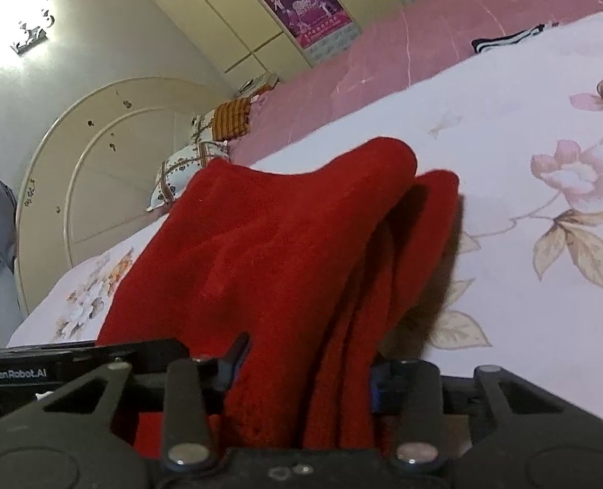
How far is the surface at (350, 40) away from the surface at (40, 128)?
Answer: 6.1 ft
Find the depth of the surface at (130, 166).
Answer: 5.5 ft
If I'm looking through this camera, how far away is the surface at (149, 66)?
Answer: 6.5 ft
quick q: the surface at (40, 128) under 10 ft from the cam?
Answer: Yes
